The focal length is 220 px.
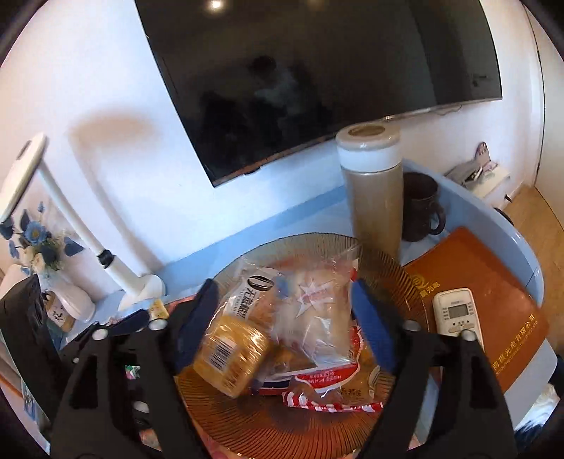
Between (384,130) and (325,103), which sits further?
(325,103)

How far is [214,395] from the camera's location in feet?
0.654

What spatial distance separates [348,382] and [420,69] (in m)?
0.493

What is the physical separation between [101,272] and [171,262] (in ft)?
0.743

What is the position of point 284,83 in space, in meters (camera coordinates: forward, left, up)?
(0.258, -0.005, 0.195)

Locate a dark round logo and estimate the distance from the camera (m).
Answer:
[260,283], 0.259 m

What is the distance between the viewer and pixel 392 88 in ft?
0.944

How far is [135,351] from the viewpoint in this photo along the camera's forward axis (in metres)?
0.056

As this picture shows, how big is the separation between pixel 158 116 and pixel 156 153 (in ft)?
0.231

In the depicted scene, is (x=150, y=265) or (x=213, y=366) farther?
(x=150, y=265)

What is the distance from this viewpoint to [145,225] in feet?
1.351

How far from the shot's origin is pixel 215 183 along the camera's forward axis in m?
0.315

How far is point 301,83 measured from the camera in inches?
10.33

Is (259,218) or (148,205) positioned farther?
(259,218)

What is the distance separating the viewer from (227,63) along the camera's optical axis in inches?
8.89

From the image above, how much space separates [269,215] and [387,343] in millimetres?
424

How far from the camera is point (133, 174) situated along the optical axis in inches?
13.71

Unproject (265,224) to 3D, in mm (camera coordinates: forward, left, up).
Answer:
(480, 32, 2)
